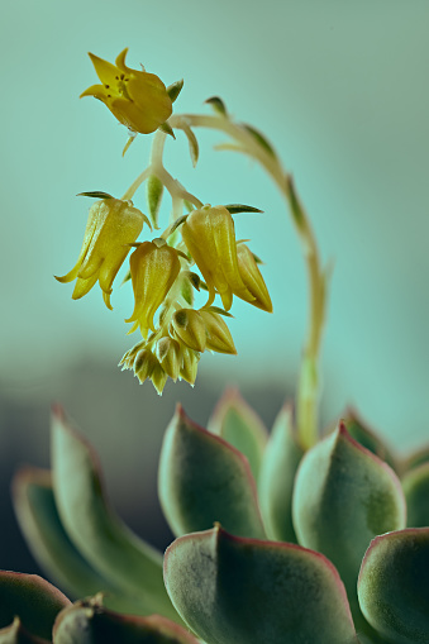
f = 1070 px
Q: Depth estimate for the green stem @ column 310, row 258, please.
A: 16.1 cm
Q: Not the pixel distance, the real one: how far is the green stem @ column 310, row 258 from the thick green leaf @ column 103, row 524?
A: 5.0 cm
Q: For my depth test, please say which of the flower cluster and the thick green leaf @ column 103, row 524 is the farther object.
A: The thick green leaf
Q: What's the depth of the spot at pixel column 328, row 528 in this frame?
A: 13.1 cm
